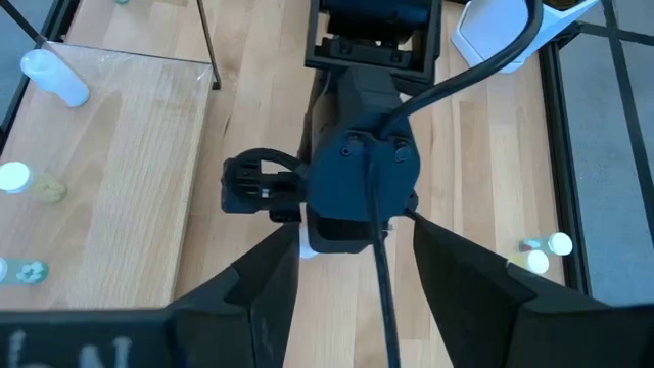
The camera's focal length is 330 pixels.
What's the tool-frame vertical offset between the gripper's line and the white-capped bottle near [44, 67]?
up by 1.9 inches
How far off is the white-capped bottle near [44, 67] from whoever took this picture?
12.7 inches
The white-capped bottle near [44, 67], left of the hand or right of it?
left
